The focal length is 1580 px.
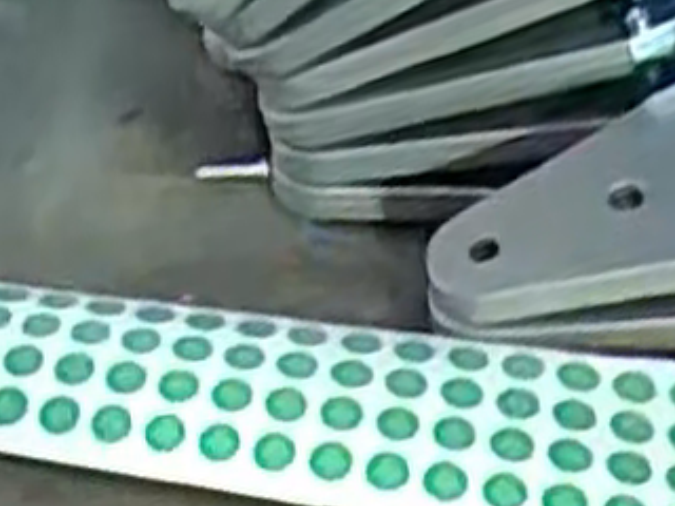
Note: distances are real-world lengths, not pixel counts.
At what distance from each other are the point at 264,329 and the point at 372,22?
0.285 ft

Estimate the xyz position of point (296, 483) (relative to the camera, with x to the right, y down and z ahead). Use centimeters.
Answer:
(-1.0, 5.3, 36.3)

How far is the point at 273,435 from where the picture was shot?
1.206 ft

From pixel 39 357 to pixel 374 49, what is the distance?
0.400 ft

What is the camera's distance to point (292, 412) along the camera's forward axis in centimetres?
37.5

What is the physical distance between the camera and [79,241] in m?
0.433

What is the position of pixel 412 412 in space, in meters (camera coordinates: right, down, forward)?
(0.017, 0.037, 0.374)

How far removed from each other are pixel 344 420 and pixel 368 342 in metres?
0.029

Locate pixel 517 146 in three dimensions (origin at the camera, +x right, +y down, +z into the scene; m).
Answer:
(0.049, -0.029, 0.440)

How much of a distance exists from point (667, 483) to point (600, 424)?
0.069 ft

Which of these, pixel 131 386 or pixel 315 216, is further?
pixel 315 216

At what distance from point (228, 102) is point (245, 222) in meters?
0.073

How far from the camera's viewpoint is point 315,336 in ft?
1.296

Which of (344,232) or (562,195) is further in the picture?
(344,232)

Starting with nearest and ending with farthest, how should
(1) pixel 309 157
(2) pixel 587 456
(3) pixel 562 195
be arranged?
(2) pixel 587 456 → (3) pixel 562 195 → (1) pixel 309 157

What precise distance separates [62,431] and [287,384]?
5.5 centimetres

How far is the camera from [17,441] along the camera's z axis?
37.0 centimetres

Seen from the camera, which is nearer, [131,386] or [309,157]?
[131,386]

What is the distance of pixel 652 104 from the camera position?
1.367 ft

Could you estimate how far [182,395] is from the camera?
377 mm

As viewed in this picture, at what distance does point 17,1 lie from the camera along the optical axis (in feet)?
1.780

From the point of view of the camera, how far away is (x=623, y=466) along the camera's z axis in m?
0.368

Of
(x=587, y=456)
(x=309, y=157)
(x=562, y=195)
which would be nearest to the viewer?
(x=587, y=456)
